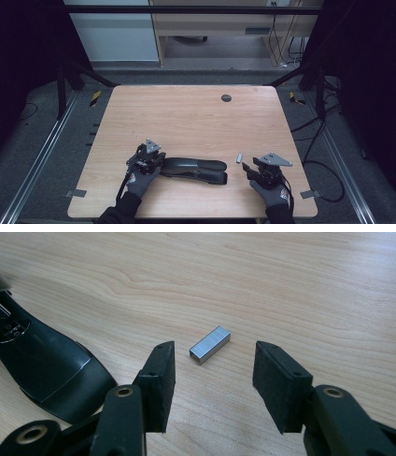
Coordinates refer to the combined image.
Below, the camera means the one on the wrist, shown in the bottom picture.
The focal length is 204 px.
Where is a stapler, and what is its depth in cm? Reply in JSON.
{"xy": [41, 367], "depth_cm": 15.0}
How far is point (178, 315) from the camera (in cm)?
19.4
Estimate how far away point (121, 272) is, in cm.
24.2
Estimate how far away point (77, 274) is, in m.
0.246
